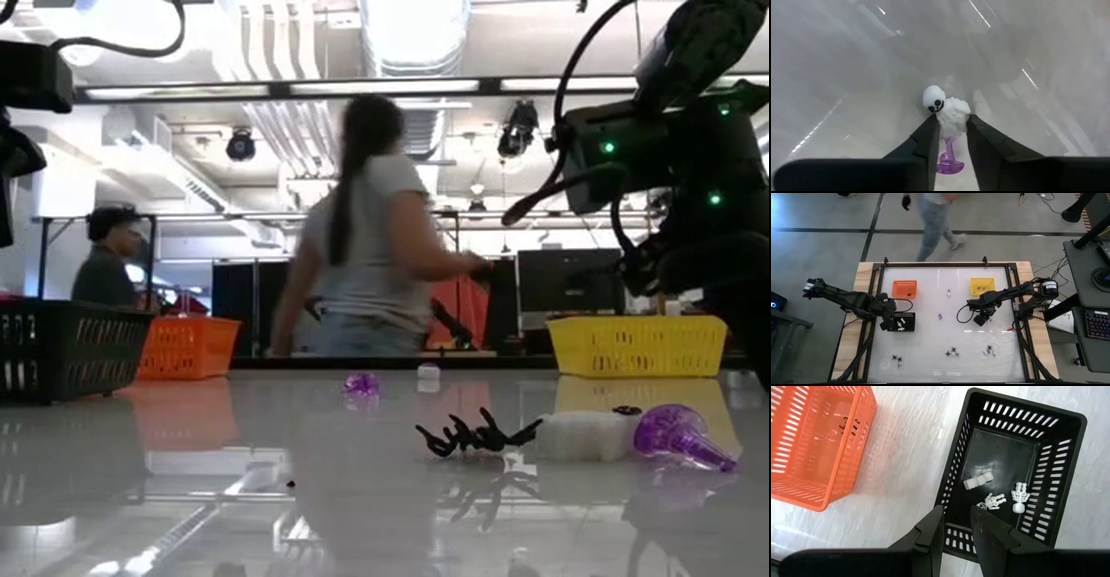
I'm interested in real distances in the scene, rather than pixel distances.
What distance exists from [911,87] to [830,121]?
4.9 cm

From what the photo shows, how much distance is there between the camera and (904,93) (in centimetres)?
9.2

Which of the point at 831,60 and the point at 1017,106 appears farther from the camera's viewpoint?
the point at 1017,106

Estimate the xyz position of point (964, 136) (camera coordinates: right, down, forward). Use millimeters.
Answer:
(17, 27, 112)

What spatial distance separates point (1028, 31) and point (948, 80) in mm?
46

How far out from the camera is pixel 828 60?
7.8cm

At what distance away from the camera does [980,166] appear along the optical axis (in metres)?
0.081

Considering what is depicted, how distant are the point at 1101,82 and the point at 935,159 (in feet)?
0.331

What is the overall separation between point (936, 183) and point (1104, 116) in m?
0.120

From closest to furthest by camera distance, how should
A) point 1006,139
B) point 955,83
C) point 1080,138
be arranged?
1. point 1006,139
2. point 955,83
3. point 1080,138

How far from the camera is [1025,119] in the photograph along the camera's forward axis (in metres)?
0.105

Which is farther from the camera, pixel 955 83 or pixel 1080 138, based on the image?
pixel 1080 138

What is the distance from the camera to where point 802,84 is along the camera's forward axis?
0.271 feet

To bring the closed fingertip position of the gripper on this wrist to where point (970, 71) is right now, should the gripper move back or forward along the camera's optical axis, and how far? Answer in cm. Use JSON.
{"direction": "back", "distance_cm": 1.9}

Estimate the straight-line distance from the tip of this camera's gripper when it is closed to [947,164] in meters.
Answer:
0.028

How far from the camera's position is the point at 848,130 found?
98 millimetres

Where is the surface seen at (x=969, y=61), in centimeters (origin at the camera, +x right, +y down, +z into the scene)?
(1.5, -1.7, 8.8)

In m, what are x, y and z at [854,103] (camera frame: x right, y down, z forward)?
(-0.044, 0.004, 0.090)

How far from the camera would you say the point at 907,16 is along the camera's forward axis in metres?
0.076

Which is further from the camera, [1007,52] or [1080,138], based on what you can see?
[1080,138]

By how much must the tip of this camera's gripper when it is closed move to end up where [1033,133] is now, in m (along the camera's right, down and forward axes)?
(0.051, 0.007, 0.002)

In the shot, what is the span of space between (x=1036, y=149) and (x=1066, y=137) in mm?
21

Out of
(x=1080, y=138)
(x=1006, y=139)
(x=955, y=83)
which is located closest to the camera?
(x=1006, y=139)

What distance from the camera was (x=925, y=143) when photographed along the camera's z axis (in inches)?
2.69

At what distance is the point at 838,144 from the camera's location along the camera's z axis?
0.337ft

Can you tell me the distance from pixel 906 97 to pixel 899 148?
3.4 centimetres

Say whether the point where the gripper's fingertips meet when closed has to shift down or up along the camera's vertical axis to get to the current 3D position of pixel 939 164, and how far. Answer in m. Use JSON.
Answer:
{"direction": "down", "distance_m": 0.027}
